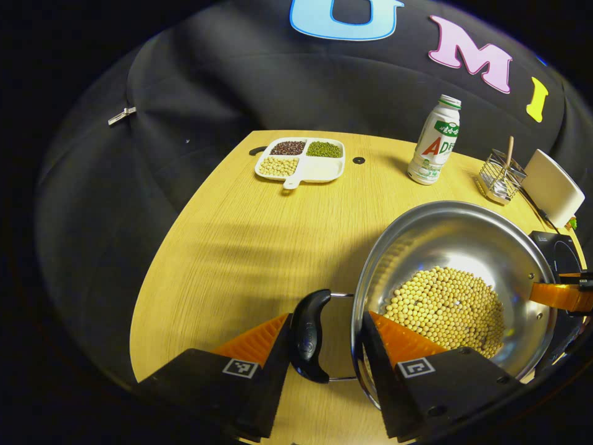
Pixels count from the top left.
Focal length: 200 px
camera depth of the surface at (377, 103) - 42.4 centimeters.
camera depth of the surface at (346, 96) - 42.4 centimeters.
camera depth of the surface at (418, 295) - 17.2 centimeters.
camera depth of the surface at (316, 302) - 12.4 centimeters.
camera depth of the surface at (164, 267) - 22.5 centimeters.
